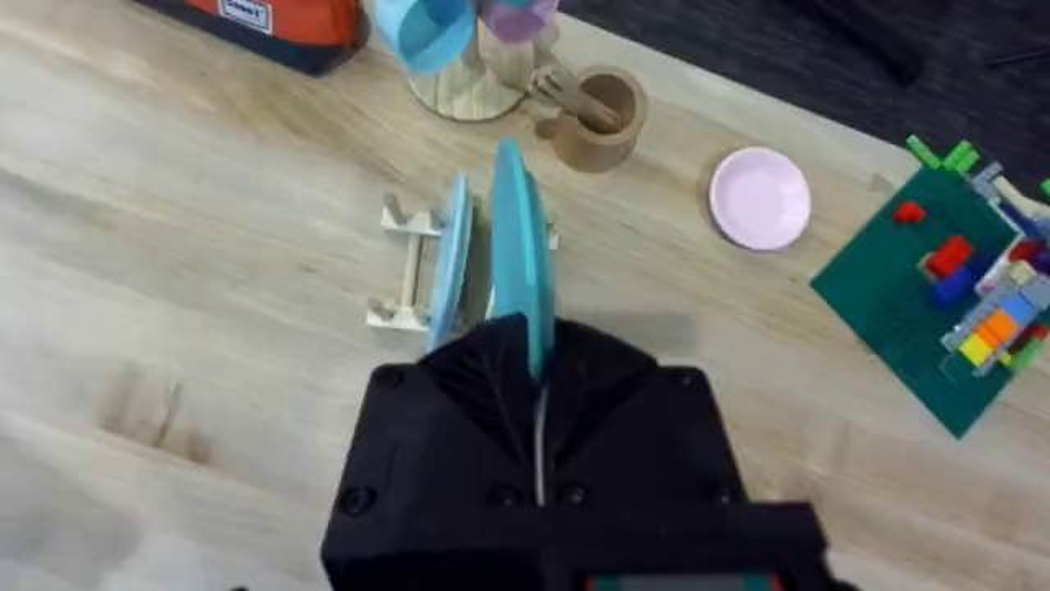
[INFO] breadth of the pink plate at (760,189): 3.0 inches
